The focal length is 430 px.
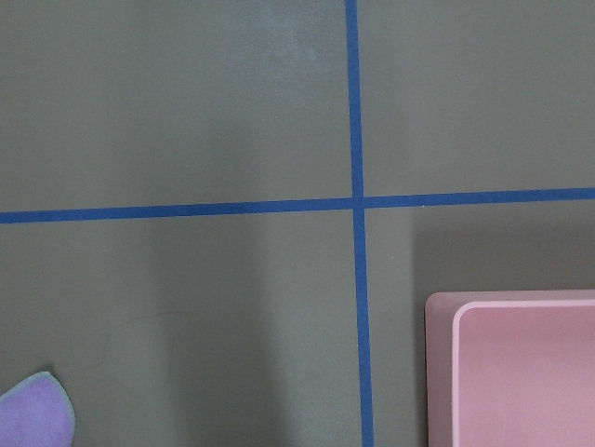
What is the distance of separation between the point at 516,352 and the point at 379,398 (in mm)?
124

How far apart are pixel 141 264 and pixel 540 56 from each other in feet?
1.309

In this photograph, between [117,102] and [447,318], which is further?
[117,102]

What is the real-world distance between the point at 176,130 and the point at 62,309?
0.191m

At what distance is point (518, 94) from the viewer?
1.240ft

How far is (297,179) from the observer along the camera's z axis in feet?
1.254

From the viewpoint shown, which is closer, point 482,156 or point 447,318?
point 447,318

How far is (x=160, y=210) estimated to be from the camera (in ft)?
1.264

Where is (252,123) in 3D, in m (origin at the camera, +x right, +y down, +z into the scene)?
(-0.041, -0.088, 0.384)

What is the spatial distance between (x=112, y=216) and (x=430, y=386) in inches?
12.29

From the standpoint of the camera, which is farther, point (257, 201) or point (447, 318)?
point (257, 201)

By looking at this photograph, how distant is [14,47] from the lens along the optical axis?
0.392 metres

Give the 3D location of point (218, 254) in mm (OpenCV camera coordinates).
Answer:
(-71, 29, 383)

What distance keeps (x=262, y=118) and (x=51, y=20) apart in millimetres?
215

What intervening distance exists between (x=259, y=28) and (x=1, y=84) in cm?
24.2

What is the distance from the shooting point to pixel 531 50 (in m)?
0.378

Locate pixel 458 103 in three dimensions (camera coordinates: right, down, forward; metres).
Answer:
(0.141, -0.104, 0.379)

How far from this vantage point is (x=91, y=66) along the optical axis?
39.0cm

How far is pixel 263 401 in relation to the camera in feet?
1.245

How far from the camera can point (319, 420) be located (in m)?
0.378

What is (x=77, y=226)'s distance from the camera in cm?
38.7
